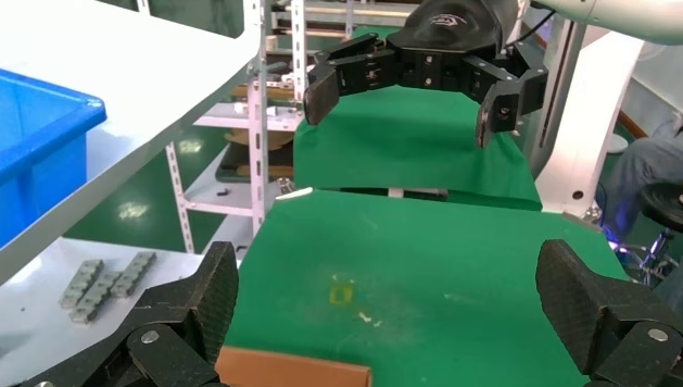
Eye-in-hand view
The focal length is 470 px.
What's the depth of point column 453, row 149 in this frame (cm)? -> 137.1
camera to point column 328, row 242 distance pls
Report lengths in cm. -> 78.0
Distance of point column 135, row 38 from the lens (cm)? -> 60.0
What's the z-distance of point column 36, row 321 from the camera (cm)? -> 77.1
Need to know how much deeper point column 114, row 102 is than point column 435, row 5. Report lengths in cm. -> 12.4
